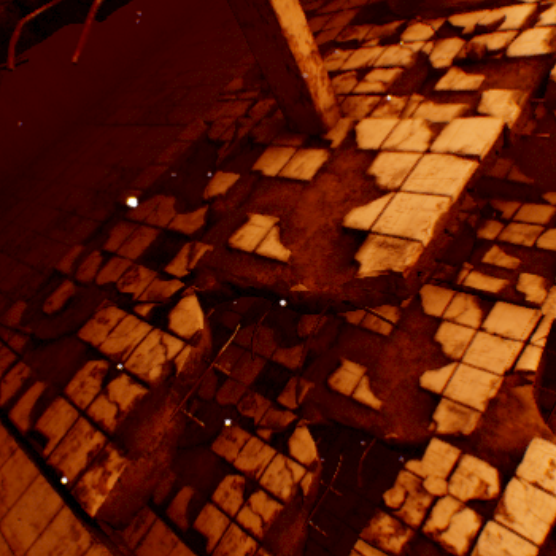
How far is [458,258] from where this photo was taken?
8.33 metres

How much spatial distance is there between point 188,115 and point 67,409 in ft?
18.4

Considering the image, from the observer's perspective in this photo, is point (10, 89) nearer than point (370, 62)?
No

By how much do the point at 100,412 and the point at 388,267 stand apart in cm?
301

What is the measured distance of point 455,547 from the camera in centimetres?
563

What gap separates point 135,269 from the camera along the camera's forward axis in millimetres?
6098

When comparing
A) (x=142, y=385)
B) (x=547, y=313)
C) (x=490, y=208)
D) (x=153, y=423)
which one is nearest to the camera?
(x=153, y=423)

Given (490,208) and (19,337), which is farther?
(490,208)

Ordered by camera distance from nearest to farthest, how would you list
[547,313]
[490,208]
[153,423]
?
[153,423]
[547,313]
[490,208]

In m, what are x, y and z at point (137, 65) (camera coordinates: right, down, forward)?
(-3.45, -5.16, 12.28)

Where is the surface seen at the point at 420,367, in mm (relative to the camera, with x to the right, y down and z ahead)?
(1987, 1272, 7285)

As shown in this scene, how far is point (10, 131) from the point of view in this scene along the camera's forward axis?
34.9ft

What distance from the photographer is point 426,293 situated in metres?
8.01

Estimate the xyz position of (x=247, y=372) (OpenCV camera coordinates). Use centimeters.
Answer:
(-54, 158, 845)

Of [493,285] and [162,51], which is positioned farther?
[162,51]

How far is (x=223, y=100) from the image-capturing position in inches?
333

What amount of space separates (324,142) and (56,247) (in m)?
4.40

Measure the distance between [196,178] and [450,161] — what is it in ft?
11.7

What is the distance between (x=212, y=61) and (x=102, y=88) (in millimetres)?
3399

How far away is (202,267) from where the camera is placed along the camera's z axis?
5685 mm

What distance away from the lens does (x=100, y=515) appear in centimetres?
412

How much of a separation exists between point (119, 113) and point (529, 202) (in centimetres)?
802

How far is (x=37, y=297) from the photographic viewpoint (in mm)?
6940
